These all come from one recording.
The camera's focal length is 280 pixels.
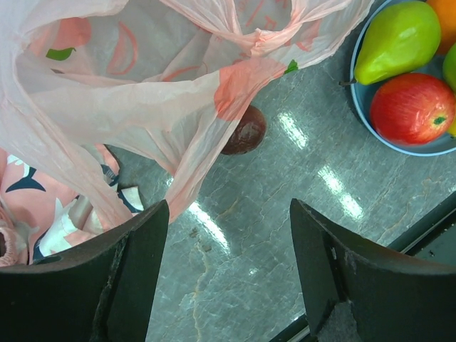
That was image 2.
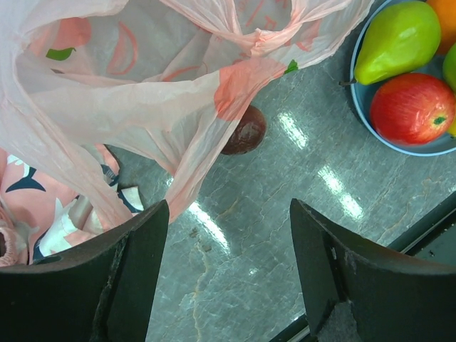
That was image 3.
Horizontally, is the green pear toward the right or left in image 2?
right
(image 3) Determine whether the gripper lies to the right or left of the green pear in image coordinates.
left
